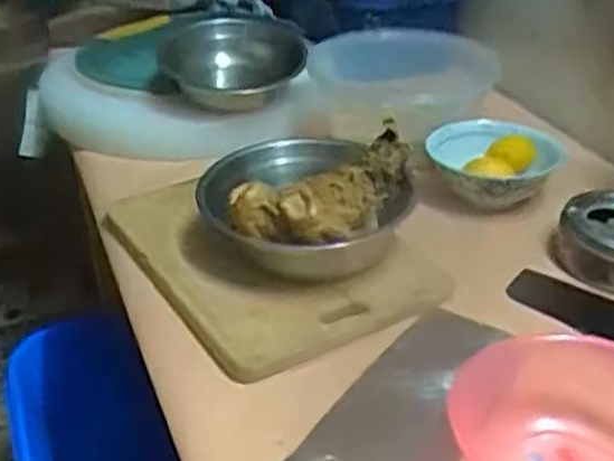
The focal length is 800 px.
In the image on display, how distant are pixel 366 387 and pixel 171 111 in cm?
53.1

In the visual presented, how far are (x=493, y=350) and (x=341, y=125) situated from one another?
538 mm

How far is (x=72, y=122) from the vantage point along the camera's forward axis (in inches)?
46.20

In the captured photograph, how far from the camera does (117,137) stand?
3.787 feet

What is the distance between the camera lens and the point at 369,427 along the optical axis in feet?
2.006

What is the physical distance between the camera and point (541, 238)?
849 mm

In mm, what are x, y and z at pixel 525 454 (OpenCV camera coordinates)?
(161, 166, 593)

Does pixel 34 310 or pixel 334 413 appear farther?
pixel 34 310

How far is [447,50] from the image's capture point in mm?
1209

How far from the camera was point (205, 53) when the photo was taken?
1122 millimetres

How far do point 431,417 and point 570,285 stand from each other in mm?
247

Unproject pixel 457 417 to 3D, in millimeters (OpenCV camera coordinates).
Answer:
(113, 141, 603)

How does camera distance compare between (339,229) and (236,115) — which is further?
(236,115)

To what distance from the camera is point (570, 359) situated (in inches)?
23.85

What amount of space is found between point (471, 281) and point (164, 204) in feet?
1.111

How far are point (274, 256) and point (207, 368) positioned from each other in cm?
11.6

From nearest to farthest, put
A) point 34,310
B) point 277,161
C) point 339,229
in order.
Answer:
1. point 339,229
2. point 277,161
3. point 34,310

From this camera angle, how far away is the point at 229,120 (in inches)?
40.52

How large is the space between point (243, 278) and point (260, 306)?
0.031m

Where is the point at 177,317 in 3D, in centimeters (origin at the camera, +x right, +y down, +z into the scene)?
(-12.1, 8.1, 74.6)

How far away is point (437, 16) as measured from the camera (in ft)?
4.591

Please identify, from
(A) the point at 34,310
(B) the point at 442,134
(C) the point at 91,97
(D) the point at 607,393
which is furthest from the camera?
(A) the point at 34,310

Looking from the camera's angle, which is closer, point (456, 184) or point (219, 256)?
point (219, 256)
